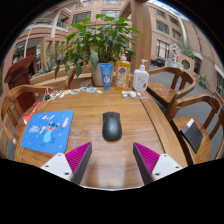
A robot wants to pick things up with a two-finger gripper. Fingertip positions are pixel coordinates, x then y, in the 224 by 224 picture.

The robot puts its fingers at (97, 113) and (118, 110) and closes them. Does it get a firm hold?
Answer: No

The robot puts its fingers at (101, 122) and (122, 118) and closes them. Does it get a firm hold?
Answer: Yes

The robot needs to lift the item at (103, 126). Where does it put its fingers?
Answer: [[100, 125], [123, 124]]

